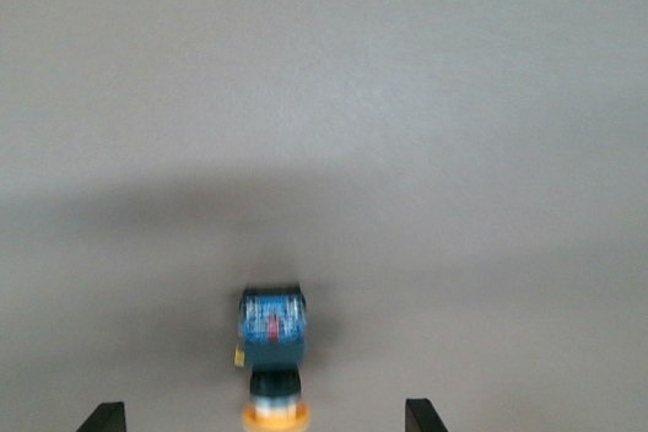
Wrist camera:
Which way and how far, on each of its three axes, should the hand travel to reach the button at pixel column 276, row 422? 0 millimeters to the right, 53 millimeters down and 90 millimeters forward.
